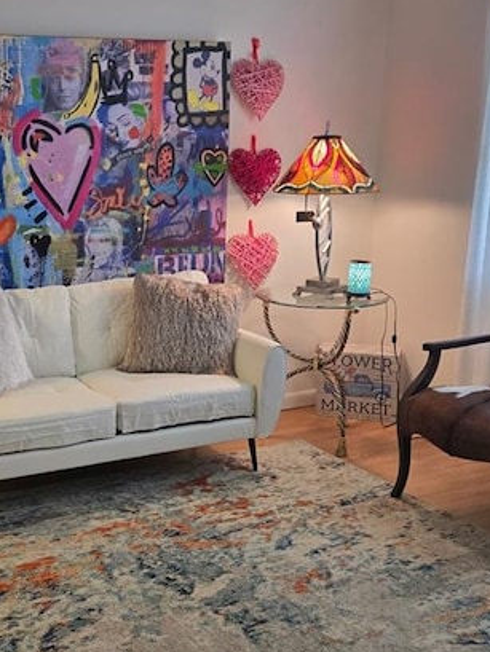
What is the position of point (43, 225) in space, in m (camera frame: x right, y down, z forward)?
(-0.95, -0.48, 4.08)

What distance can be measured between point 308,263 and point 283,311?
1.01 ft

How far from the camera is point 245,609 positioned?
2.82 meters

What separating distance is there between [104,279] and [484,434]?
6.32ft

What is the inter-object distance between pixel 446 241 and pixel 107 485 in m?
2.22

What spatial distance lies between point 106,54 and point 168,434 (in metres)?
1.81

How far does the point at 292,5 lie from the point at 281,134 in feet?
2.14

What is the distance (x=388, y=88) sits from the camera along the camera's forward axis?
507cm

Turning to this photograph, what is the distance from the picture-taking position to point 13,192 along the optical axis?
13.0 ft

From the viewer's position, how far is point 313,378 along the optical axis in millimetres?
5201

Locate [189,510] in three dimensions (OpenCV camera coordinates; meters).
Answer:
(-0.23, 0.77, 3.57)

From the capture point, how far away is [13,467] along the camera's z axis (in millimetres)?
3394

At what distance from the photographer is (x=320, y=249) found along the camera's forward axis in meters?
4.66

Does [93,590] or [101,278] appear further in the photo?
[101,278]

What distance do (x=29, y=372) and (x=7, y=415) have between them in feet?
1.55

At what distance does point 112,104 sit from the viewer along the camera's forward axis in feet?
13.7

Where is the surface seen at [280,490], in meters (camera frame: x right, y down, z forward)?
(0.15, 0.72, 3.83)

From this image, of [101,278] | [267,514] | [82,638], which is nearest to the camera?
[82,638]

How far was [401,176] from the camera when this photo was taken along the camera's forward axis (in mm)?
5033

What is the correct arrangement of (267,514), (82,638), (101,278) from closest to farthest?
(82,638) → (267,514) → (101,278)

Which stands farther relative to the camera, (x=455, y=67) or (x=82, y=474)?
(x=455, y=67)

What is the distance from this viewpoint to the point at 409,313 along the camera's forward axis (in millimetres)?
5013

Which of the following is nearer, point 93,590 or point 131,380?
point 93,590
